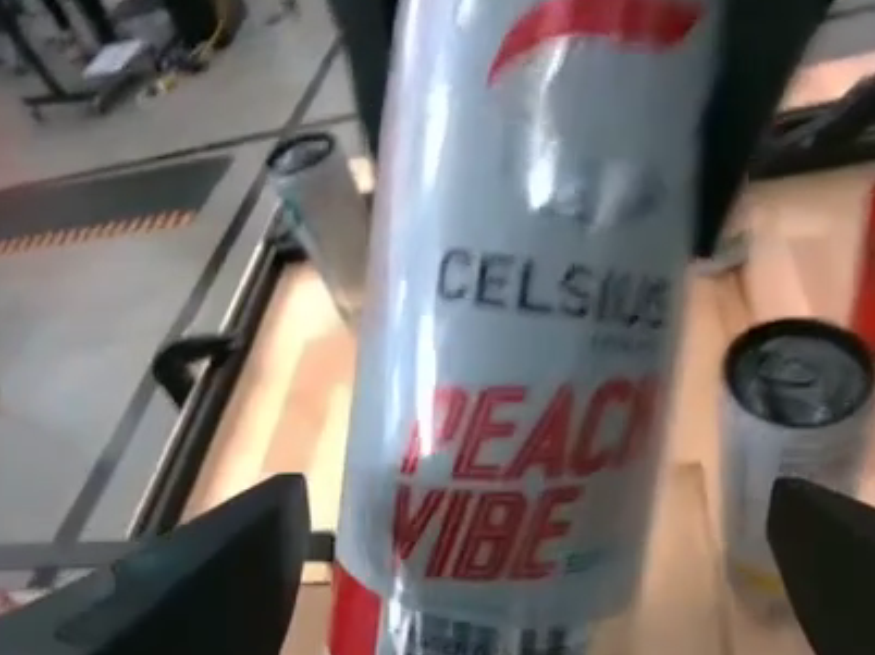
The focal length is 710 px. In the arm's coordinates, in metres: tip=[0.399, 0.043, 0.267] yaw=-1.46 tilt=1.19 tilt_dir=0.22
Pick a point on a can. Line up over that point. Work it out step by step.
Can: at (523, 421)
Going straight down, the gripper lands at: (541, 506)
Gap right in the picture ≈ 0.001 m
Gap up in the picture ≈ 0.002 m
Picture right, in the arm's axes = (cos(yaw), sin(yaw)) = (cos(-1.46), sin(-1.46)) = (0.111, -0.994)
Picture up, in the arm's axes = (-sin(yaw), cos(yaw)) = (0.994, 0.111)
Move = gap right × picture right + gap up × picture up = 0.001 × (0.111, -0.994) + 0.002 × (0.994, 0.111) = (0.002, -0.001) m
New position = tip + move = (0.399, 0.043) + (0.002, -0.001) = (0.401, 0.042) m
Length of the move = √(0.002² + (-0.001)²) = 0.002 m
Already lined up (within 0.02 m)? 0.002 < 0.02, so yes
